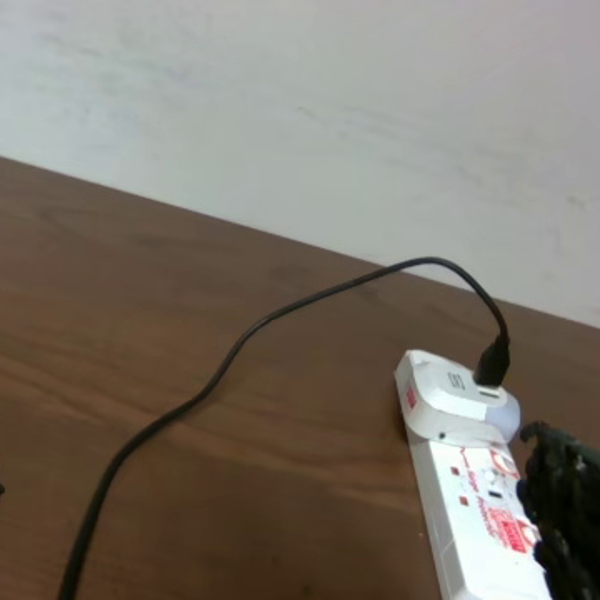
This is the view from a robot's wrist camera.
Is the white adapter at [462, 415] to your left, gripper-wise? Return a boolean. False
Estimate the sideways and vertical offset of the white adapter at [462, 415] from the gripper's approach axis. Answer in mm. Right by 134 millimetres, down by 131 millimetres.
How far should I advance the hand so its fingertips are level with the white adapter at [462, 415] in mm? 198 millimetres.
